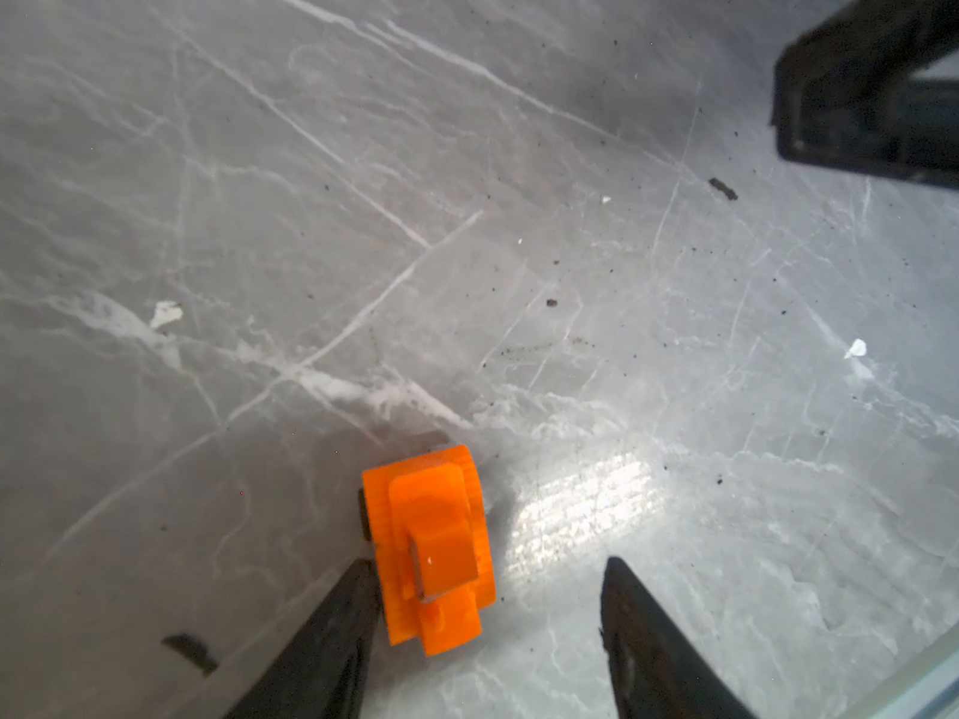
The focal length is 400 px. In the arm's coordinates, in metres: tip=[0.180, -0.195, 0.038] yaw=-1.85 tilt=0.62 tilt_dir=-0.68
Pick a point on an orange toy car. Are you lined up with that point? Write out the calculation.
Orange toy car: pixel (429, 541)
Where the gripper would land if lowered vertically: (477, 572)
Error right in the picture: about -0.014 m
Error up in the picture: about 0.013 m
Picture right, in the arm's axes = (cos(yaw), sin(yaw)) = (cos(-1.85), sin(-1.85)) = (-0.276, -0.961)
Picture up, in the arm's axes = (-sin(yaw), cos(yaw)) = (0.961, -0.276)
Move = error right * picture right + error up * picture up = -0.014 * (-0.276, -0.961) + 0.013 * (0.961, -0.276) = (0.016, 0.010) m
New position = tip + move = (0.180, -0.195) + (0.016, 0.010) = (0.196, -0.185) m
Length of the move = sqrt(0.016^2 + 0.010^2) = 0.019 m
Lined up (within 0.02 m)? 0.019 < 0.02, so yes
